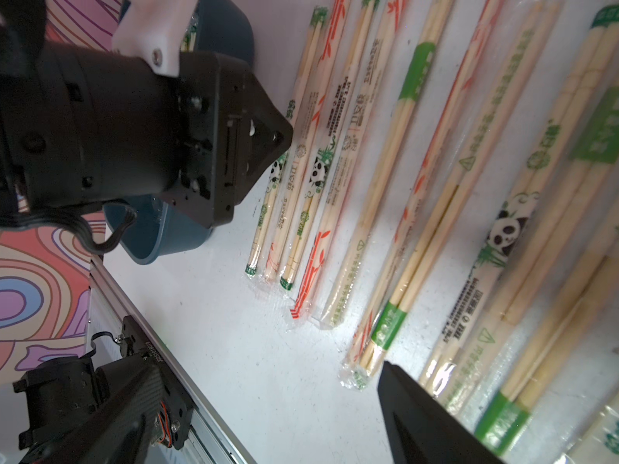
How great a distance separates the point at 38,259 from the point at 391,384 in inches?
24.31

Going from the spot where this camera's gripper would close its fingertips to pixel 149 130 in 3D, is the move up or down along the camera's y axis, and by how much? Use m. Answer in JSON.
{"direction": "up", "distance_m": 0.090}

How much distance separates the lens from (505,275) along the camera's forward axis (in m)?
0.142

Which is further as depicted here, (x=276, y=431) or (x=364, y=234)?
(x=276, y=431)

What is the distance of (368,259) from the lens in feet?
0.582

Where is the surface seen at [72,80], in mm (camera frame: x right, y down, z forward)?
(-82, -49, 80)

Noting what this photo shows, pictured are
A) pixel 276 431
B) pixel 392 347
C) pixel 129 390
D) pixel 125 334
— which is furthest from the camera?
pixel 125 334

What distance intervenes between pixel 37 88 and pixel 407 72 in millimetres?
173

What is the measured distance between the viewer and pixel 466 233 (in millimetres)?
152

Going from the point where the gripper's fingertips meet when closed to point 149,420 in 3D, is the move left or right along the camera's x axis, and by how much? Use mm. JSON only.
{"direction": "left", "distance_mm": 38}

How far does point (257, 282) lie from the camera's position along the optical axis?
0.755ft

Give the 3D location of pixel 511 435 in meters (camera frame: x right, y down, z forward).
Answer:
(0.096, 0.092, 0.140)

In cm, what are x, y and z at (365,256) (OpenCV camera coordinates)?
(3.5, 1.5, 17.9)

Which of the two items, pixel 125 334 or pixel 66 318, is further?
pixel 66 318

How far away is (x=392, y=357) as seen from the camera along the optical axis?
0.562 ft

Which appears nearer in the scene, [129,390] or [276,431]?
[129,390]

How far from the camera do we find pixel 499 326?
142 millimetres

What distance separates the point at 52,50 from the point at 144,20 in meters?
0.038

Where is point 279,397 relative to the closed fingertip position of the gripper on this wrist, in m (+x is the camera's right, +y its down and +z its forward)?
(-0.014, 0.081, 0.127)

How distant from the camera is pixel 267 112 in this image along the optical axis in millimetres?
149

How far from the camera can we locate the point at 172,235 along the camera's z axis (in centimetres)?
21.8

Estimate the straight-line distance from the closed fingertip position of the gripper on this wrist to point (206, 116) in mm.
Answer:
102

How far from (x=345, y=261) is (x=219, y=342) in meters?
0.173

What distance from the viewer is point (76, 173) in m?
0.085

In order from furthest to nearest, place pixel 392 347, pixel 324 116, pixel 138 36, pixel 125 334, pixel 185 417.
pixel 125 334 > pixel 185 417 > pixel 324 116 > pixel 392 347 > pixel 138 36

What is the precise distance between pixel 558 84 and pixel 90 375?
472 millimetres
